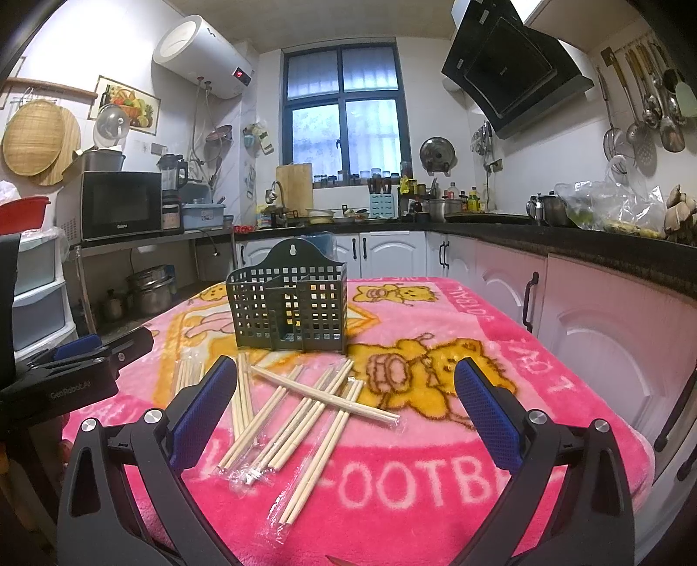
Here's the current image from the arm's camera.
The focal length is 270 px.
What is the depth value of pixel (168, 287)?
About 1.089 m.
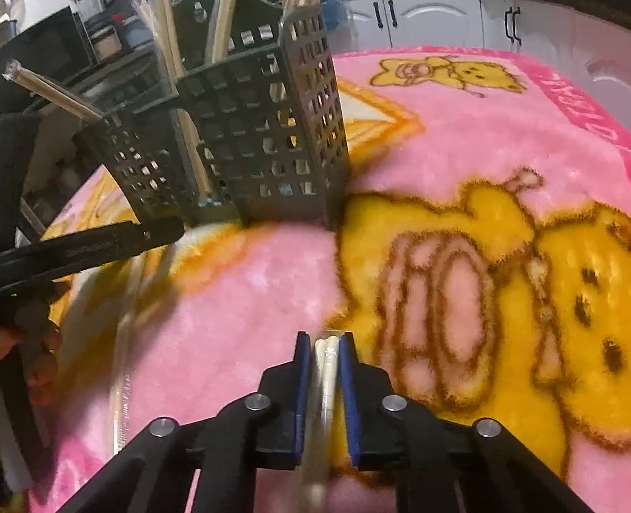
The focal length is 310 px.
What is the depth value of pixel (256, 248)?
About 0.185 m.
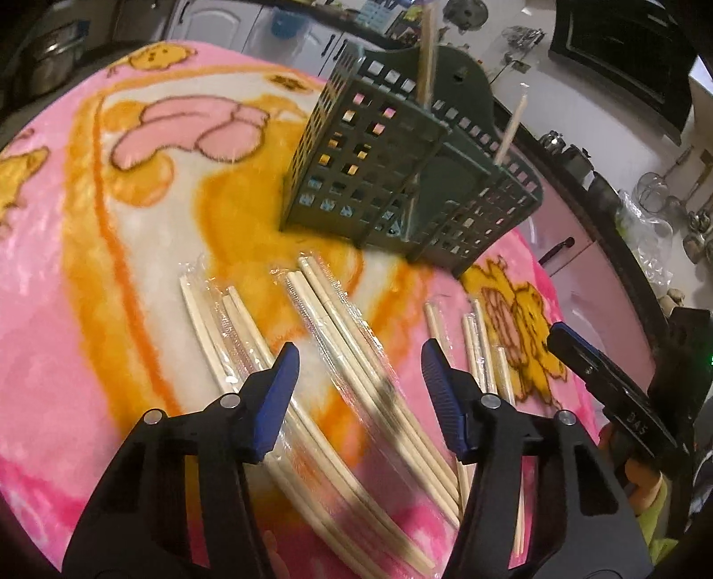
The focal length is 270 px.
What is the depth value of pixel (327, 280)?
About 0.165 m.
